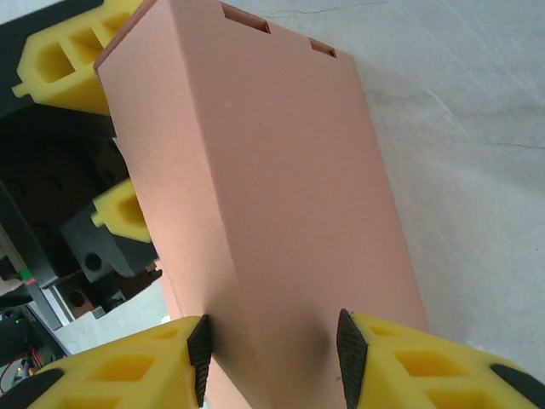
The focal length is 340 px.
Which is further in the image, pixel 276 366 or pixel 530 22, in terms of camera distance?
pixel 530 22

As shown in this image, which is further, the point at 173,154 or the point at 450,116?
the point at 450,116

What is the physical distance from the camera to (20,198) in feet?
0.352

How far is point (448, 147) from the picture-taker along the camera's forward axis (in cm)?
13.5

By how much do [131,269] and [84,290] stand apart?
0.030 meters

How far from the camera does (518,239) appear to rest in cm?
12.6

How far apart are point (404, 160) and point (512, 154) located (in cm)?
3.8

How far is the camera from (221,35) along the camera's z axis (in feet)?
0.286

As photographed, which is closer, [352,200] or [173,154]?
[173,154]

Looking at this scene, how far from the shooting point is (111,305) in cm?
13.0

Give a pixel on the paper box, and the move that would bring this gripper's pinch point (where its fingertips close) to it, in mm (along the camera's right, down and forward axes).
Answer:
[264,180], offset (-3, -42, 0)

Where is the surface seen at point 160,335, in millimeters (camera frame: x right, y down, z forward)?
(-25, 30, 76)

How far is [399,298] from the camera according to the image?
0.455 ft

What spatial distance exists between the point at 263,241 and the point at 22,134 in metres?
0.090

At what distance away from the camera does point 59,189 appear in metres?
0.122

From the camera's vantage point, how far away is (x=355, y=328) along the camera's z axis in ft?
0.253

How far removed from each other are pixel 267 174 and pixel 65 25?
0.257 ft

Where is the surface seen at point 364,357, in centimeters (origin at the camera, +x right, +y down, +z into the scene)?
(2.0, 3.1, 6.8)
